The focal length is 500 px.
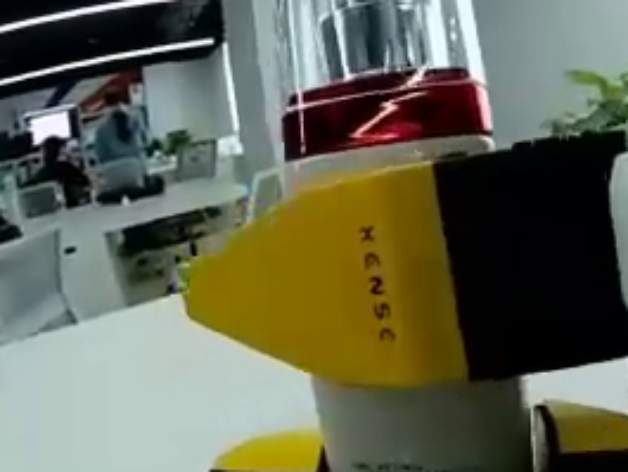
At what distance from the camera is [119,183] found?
12.057 ft

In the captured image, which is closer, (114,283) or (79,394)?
(79,394)

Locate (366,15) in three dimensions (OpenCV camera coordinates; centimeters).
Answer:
(0.8, -3.6, 7.7)

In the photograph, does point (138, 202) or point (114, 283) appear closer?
point (114, 283)

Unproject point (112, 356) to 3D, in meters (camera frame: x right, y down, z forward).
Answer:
(-0.391, 0.232, 0.886)

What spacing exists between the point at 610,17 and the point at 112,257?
284.8cm

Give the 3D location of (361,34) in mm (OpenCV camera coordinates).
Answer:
(7, -33, 78)

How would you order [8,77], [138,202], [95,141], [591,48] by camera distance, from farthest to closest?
[8,77]
[95,141]
[138,202]
[591,48]

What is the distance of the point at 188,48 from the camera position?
17.079ft

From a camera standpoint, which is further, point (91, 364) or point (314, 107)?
point (91, 364)

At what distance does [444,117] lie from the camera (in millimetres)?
76

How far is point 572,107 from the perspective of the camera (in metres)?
2.477

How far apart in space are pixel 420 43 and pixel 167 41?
6.025 meters

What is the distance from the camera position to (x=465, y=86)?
77mm

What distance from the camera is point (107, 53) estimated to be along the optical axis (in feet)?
16.883

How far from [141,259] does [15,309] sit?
8.570ft

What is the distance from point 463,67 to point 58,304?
2139 millimetres

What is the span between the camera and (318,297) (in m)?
0.064

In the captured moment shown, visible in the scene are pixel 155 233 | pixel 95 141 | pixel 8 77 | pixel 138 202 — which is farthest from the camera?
pixel 8 77

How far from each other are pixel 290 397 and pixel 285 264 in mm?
635

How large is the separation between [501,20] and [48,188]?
348.2 centimetres

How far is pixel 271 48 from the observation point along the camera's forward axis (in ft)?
9.448

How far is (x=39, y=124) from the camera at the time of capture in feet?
15.887
